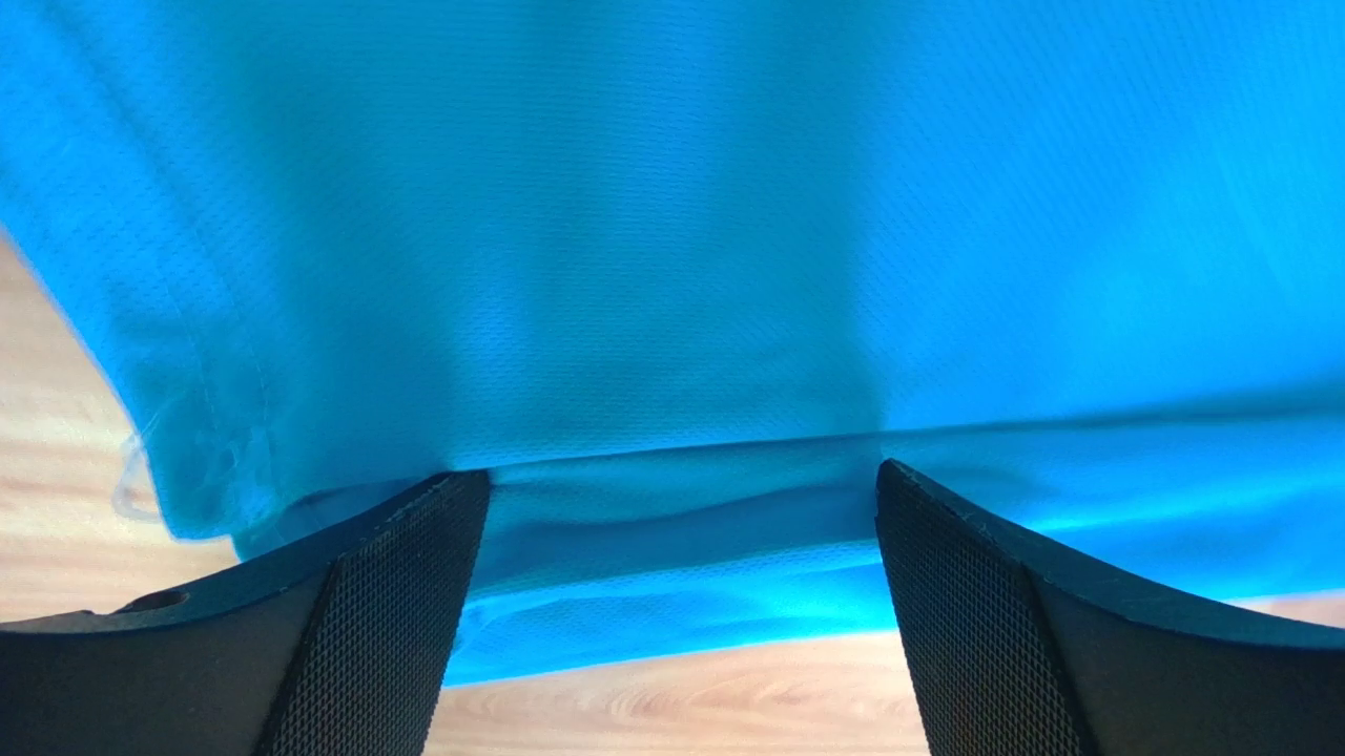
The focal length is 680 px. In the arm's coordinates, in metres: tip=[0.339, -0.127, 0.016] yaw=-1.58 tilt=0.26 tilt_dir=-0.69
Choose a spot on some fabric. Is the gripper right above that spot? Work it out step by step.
Fabric: at (665, 255)
Where the gripper would land: (678, 471)
Error right in the picture ~ -0.001 m
Error up in the picture ~ 0.051 m
Picture right, in the arm's axes = (cos(yaw), sin(yaw)) = (cos(-1.58), sin(-1.58)) = (-0.009, -1.000)
Picture up, in the arm's axes = (-sin(yaw), cos(yaw)) = (1.000, -0.009)
Move = error right * picture right + error up * picture up = -0.001 * (-0.009, -1.000) + 0.051 * (1.000, -0.009) = (0.051, 0.001) m
Goal = tip + move = (0.339, -0.127) + (0.051, 0.001) = (0.390, -0.126) m
Length of the move = sqrt(0.051**2 + 0.001**2) = 0.051 m
Lined up (within 0.02 m)? 0.051 >= 0.02, so no
